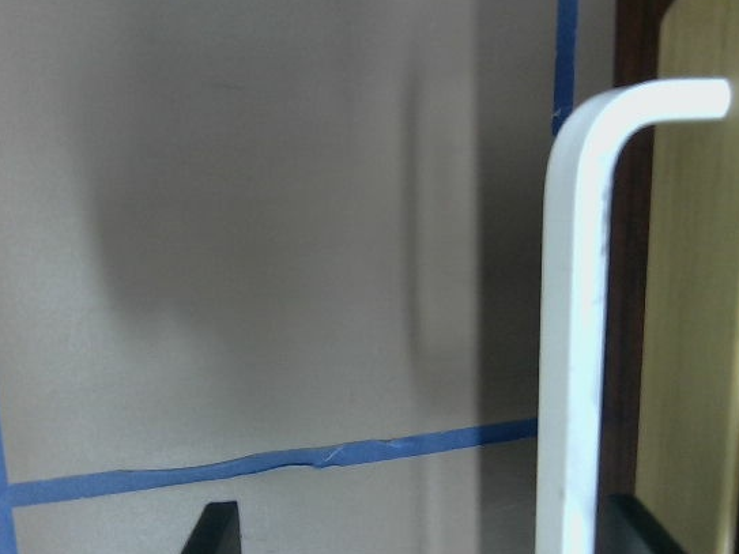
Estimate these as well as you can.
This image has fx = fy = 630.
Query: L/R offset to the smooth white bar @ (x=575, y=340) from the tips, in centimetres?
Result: right by 2.7 cm
